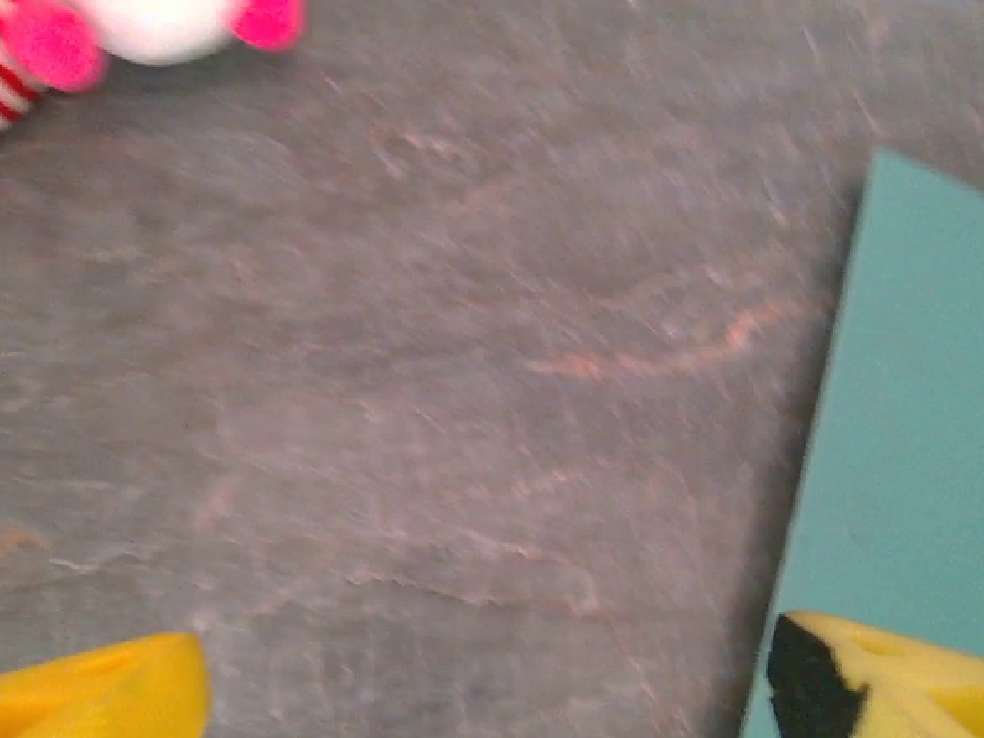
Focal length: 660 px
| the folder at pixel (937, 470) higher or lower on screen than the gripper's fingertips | higher |
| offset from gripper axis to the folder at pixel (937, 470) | right: 20.2 cm and down: 8.2 cm |
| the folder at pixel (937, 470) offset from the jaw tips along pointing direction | 18.3 cm |
